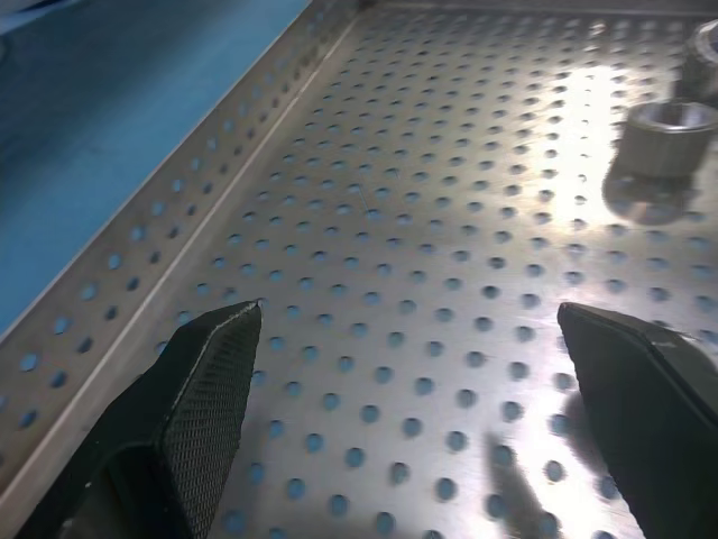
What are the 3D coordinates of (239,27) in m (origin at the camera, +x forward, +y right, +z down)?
(0.352, -0.095, -0.201)

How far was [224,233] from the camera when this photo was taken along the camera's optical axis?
8.43 inches

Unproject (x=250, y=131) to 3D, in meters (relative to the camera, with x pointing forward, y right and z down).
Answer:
(0.245, -0.059, -0.081)

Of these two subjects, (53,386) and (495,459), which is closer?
(495,459)

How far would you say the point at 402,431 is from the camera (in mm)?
144

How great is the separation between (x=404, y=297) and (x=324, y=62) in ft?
0.667

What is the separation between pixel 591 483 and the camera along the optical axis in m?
0.127

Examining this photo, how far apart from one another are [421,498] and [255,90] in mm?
220

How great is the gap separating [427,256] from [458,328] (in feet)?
0.120

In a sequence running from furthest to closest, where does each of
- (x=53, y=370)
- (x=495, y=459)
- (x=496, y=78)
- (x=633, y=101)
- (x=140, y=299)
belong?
(x=496, y=78) → (x=633, y=101) → (x=140, y=299) → (x=53, y=370) → (x=495, y=459)

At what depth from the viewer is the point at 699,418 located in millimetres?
61

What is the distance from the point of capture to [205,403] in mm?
72

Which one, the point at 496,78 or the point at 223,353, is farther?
the point at 496,78

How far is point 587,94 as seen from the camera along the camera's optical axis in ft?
0.787

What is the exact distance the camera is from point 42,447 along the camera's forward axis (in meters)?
0.159

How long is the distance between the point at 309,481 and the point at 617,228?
15.6 cm

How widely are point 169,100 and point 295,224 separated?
160mm

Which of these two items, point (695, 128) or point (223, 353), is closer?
point (223, 353)

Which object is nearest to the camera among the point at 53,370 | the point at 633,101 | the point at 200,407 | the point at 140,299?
the point at 200,407

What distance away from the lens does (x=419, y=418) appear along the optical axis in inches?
5.74

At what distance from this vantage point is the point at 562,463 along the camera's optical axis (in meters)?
0.131

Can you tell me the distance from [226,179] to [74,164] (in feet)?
0.358

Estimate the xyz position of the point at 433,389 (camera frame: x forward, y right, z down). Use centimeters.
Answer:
(15.1, 2.6, 3.9)
